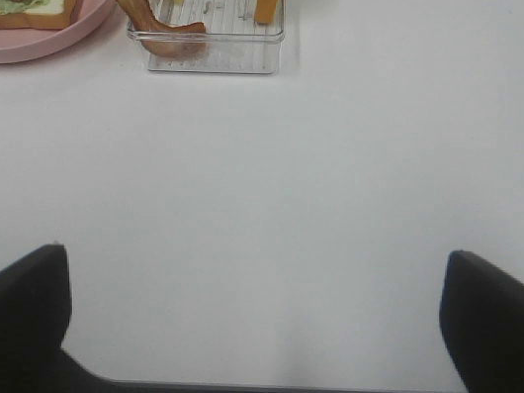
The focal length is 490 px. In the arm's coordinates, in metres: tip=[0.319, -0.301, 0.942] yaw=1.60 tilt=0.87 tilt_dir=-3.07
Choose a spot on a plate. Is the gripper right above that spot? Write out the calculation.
Plate: pixel (6, 46)
Spot straight below the gripper: (271, 372)
Error right in the image ≈ -0.240 m
Error up in the image ≈ 0.284 m
Image right, in the arm's axes = (cos(yaw), sin(yaw)) = (cos(1.60), sin(1.60)) = (-0.029, 1.000)
Image up, in the arm's axes = (-sin(yaw), cos(yaw)) = (-1.000, -0.029)
Move = error right · image right + error up · image up = -0.240 · (-0.029, 1.000) + 0.284 · (-1.000, -0.029) = (-0.277, -0.248) m
Target = tip + move = (0.319, -0.301) + (-0.277, -0.248) = (0.042, -0.549) m
Length of the move = √((-0.277)² + (-0.248)²) = 0.372 m
Lined up (within 0.02 m)? 0.372 ≥ 0.02, so no
